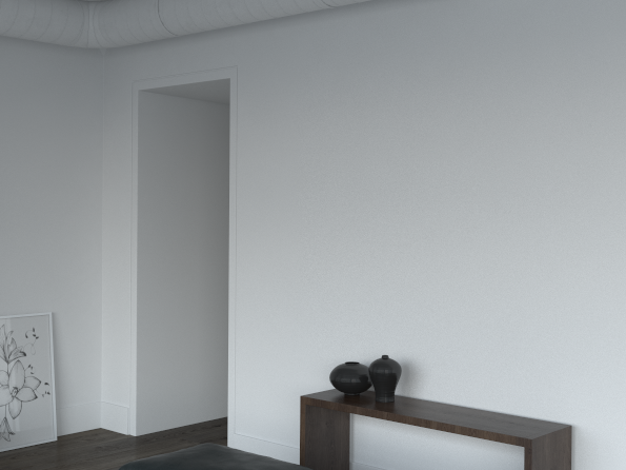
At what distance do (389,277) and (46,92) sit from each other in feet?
9.57

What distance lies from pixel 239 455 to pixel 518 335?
1466 mm

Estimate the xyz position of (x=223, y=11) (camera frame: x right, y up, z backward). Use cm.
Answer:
(-52, 129, -536)

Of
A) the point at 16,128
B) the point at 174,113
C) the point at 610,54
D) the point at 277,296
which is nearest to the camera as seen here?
the point at 610,54

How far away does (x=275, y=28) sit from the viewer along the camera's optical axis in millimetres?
5644

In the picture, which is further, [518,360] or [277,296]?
[277,296]

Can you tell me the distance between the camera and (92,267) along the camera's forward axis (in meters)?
6.77

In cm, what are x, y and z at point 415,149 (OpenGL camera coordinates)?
(54, 46, -497)

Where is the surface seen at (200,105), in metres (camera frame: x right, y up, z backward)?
(-0.85, 0.97, -6.99)

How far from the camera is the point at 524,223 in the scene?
4549 millimetres

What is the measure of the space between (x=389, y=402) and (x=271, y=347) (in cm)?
110

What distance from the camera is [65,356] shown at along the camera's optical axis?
261 inches

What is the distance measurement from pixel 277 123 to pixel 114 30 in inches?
52.0

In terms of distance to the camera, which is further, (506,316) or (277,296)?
(277,296)

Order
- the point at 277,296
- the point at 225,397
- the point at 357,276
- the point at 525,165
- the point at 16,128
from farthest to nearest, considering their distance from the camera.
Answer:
the point at 225,397 → the point at 16,128 → the point at 277,296 → the point at 357,276 → the point at 525,165

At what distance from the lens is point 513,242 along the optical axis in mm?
4590

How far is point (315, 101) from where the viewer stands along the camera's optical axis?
5.44 metres

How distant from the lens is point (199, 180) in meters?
7.00

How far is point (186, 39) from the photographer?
20.3 ft

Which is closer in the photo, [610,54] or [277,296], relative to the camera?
[610,54]

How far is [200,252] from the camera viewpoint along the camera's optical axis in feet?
23.0

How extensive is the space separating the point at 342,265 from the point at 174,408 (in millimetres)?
2242

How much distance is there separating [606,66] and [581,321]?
1.18m
